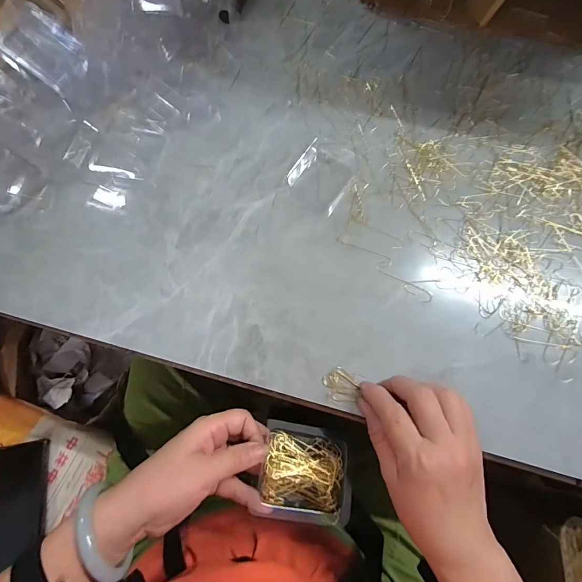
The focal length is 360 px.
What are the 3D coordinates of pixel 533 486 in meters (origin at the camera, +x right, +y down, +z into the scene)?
(0.264, 0.210, 0.434)

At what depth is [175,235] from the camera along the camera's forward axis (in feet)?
1.251

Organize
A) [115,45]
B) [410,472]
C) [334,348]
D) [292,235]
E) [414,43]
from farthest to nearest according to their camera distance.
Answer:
[414,43] → [115,45] → [292,235] → [334,348] → [410,472]

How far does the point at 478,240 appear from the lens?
0.394 meters

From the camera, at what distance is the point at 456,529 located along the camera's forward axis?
27.5 cm

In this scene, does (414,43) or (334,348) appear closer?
(334,348)

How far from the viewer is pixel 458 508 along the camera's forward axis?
10.82 inches

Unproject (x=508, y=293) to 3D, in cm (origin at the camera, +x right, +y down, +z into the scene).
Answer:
(22.0, -0.1, 38.0)

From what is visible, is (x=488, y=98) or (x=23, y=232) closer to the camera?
(x=23, y=232)

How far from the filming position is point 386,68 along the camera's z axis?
47.4cm

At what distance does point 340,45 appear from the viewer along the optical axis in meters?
0.487

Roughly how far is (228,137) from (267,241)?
156 mm

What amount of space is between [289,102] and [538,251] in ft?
1.113

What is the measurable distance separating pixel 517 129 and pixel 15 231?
2.020 ft

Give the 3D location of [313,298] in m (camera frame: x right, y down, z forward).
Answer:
(0.021, 0.004, 0.367)

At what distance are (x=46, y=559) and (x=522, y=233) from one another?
51.4cm

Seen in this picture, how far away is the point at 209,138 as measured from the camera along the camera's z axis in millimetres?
427

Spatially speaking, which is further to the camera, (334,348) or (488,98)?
(488,98)

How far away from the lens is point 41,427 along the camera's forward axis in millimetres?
567

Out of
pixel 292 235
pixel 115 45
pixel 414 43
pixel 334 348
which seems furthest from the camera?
pixel 414 43

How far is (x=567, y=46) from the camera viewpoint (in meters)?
0.504

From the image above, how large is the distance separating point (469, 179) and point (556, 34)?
31.4 cm

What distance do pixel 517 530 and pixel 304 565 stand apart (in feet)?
0.823
